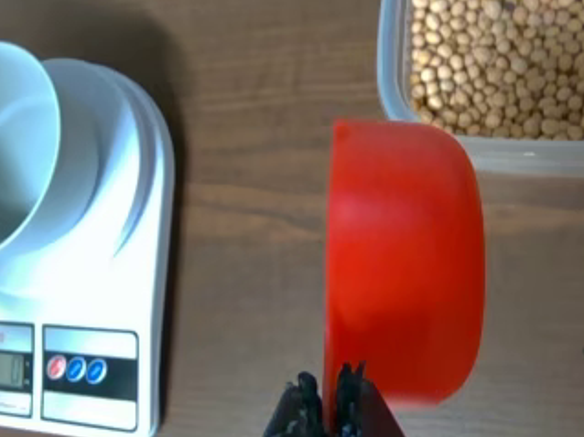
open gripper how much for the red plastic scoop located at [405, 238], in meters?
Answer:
0.030
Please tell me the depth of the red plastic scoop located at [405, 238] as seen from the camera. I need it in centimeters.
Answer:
10.7
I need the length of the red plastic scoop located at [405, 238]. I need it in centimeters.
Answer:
5.5
